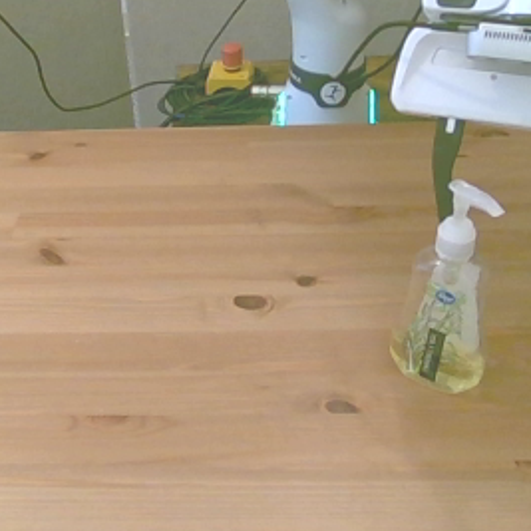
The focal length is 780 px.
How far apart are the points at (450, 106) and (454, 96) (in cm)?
0.8
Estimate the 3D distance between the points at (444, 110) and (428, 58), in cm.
4.3
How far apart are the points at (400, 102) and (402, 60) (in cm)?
3.3
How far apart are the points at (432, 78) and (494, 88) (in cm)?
4.7
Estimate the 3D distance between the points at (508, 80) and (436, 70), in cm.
5.4
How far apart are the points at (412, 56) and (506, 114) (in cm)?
8.5
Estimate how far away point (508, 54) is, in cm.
60.8
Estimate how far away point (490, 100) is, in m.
0.609
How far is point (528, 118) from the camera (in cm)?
60.0
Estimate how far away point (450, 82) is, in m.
0.620
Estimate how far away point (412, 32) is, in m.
0.625
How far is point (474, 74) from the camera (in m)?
0.614
